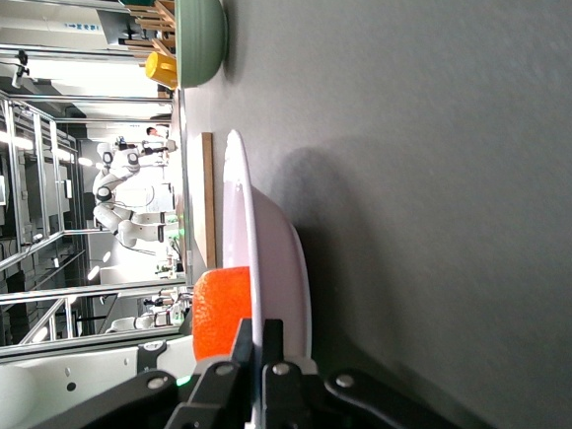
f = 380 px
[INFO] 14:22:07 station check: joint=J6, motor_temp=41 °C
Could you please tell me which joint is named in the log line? Joint J6
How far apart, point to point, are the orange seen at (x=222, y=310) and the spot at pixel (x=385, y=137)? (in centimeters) 12.2cm.
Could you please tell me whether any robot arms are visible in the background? Yes, white robot arms can be seen in the background.
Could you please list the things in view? Black gripper, pale pink dish, orange item, green container, yellow cup-like object, wooden strip, robot arms, metal frames.
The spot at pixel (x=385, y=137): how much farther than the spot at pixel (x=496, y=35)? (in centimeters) 4.7cm.
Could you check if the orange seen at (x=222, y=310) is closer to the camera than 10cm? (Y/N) N.
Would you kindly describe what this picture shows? A sideways view from a black gripper at the edge of a pale pink dish on a grey surface, with an orange item beside it and white robot arms among metal frames behind.
